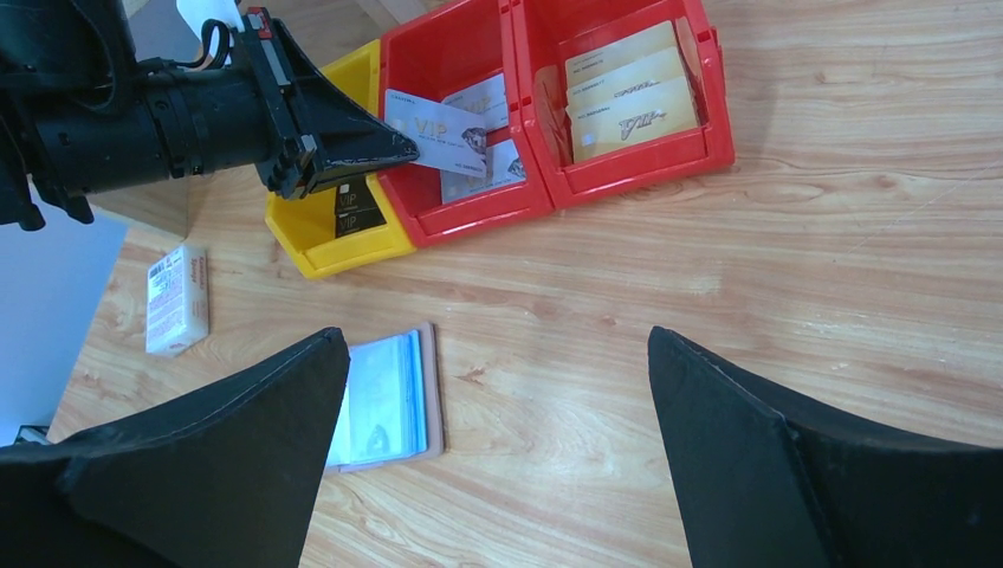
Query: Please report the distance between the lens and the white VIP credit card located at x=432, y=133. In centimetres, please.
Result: The white VIP credit card located at x=432, y=133 sits about 39.2 cm away.
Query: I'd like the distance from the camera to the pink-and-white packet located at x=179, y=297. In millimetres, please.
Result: It's about 547 mm away.
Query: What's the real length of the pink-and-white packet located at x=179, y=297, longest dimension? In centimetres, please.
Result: I'd say 11.8 cm.
